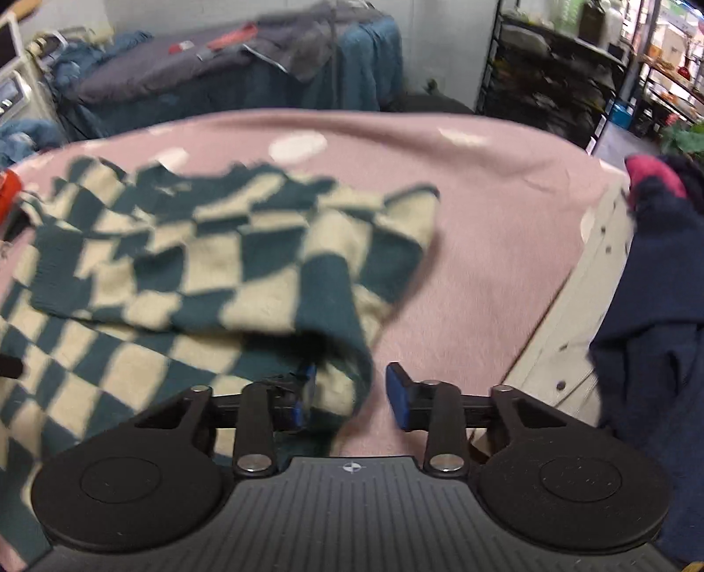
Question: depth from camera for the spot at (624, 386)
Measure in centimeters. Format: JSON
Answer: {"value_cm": 8.5}

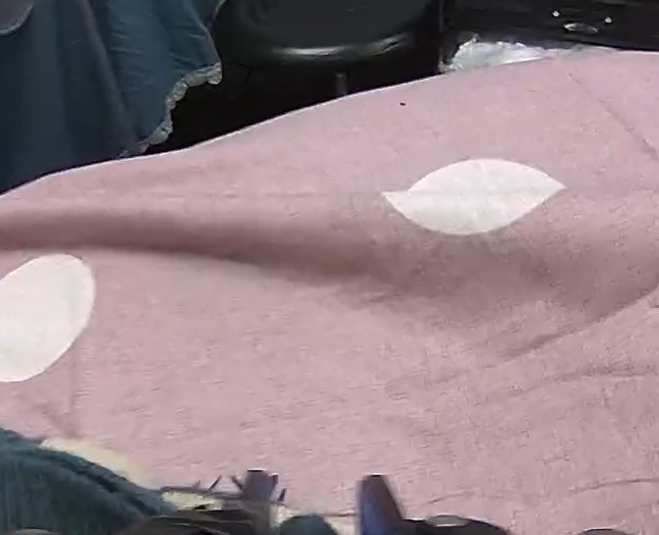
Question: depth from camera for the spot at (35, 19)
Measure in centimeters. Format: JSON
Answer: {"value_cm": 66.1}

